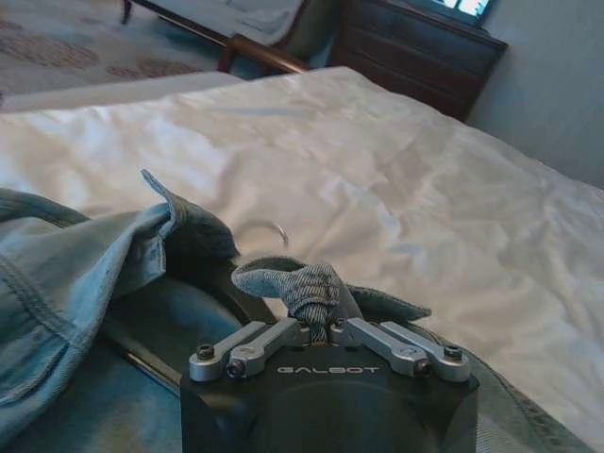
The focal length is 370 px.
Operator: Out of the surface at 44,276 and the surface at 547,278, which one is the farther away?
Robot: surface at 547,278
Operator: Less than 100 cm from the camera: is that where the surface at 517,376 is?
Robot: yes
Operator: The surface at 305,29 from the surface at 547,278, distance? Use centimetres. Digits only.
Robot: 274.8
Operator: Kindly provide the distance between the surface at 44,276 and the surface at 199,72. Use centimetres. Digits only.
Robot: 302.0
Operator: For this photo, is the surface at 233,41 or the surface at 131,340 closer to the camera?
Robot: surface at 131,340
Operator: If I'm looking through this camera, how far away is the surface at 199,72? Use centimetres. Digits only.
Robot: 293.2
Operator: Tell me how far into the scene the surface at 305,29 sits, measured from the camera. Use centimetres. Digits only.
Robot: 281.9
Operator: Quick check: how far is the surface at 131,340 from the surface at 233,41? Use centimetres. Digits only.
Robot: 162.0
